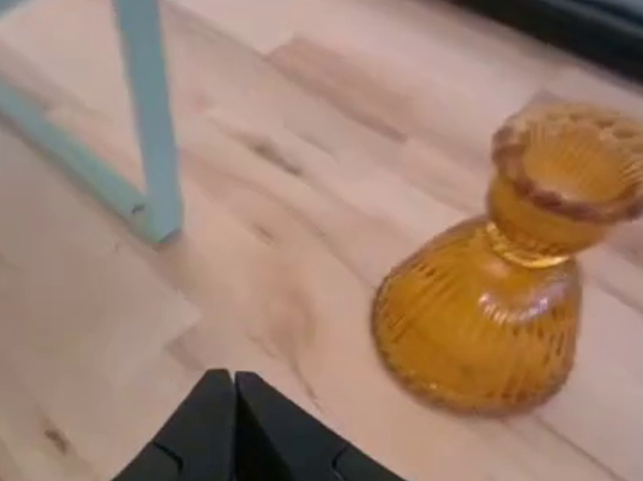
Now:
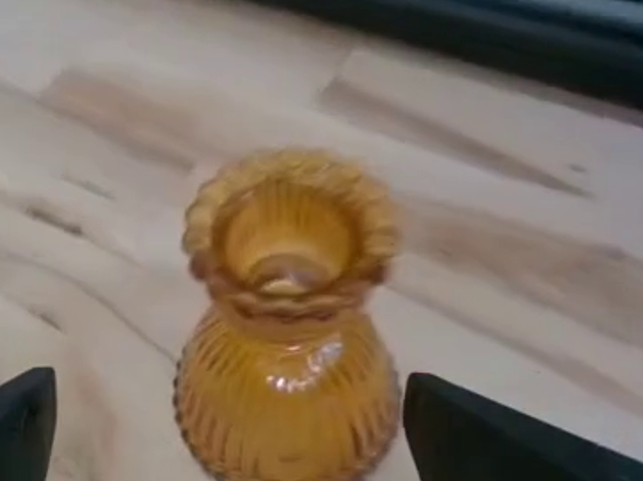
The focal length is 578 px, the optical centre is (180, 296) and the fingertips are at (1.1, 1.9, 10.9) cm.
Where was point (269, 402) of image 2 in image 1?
[471, 317]
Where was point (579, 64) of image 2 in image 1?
out of view
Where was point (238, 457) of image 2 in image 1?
[431, 362]
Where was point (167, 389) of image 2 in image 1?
[364, 307]
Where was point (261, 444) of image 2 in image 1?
[451, 354]
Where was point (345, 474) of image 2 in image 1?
[516, 400]
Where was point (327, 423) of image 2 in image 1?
[520, 346]
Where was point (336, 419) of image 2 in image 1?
[528, 345]
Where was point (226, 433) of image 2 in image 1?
[427, 340]
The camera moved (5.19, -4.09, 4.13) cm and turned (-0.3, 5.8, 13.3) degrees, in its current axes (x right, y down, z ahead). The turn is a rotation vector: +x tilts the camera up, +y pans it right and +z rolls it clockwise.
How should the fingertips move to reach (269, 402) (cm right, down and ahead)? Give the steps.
Same point in image 1: (471, 317)
Lens distortion: small
Corrected for the turn = (471, 317) rotated by (0.3, -5.8, -13.3) degrees = (398, 255)
Shift in y = 255 - 402 = -147 px
Pixels from centre = 255 - 296 = -41 px
Depth = (focal length · move down - pixels from centre · move ahead) / shift = (578 · (-4.09) - (-41) · 4.13) / (-147) = (-2364.02 - (-169.33)) / (-147) = -2194.69 / (-147) = 14.9 cm
Right of the camera = (x - centre x) · depth / focal length = (269 - 180) · 14.9 / 578 = 2.3 cm
Down from the camera = (y - centre y) · depth / focal length = (402 - 296) · 14.9 / 578 = 2.7 cm
From the fingertips = (right, down, depth) - fingertips = (2.3, 2.7, 14.9) - (1.1, 1.9, 10.9) = (1.2, 0.8, 4.0) cm
Between the fingers? no
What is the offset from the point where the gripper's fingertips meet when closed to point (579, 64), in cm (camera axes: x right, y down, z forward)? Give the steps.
Same point in image 1: out of view, so can't triangulate
Depth by eye ≈ 20.9 cm
Right of the camera ≈ 14.7 cm
Down from the camera ≈ -8.5 cm
From the fingertips = (right, down, depth) - fingertips = (14.7, -8.5, 20.9) - (1.1, 1.9, 10.9) = (13.6, -10.4, 10.0) cm
Between the fingers? no
